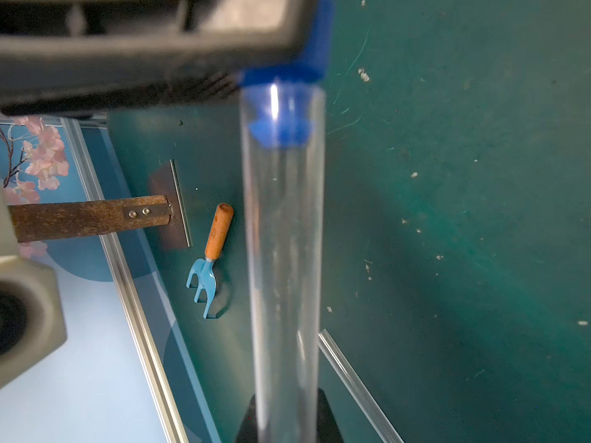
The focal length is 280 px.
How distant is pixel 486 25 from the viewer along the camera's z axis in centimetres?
15.9

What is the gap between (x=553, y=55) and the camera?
14.3cm

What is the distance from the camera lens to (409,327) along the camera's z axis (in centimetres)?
21.4

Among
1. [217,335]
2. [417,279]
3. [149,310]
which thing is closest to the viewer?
[417,279]

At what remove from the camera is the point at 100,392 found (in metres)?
0.451

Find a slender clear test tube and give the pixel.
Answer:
[285, 250]

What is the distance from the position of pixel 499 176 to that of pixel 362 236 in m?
0.098

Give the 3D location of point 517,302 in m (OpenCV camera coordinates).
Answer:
(0.131, 0.045, 0.165)

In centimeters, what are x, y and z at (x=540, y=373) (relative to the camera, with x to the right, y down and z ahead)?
(14.3, 8.4, 16.2)

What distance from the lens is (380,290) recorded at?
0.745 feet

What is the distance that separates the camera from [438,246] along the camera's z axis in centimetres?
19.1

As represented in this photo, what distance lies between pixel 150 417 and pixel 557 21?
2.178ft

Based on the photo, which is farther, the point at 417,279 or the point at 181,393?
the point at 181,393

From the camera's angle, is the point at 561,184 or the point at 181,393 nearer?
the point at 561,184

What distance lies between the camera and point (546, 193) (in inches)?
5.94

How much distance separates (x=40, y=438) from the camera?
1.283ft
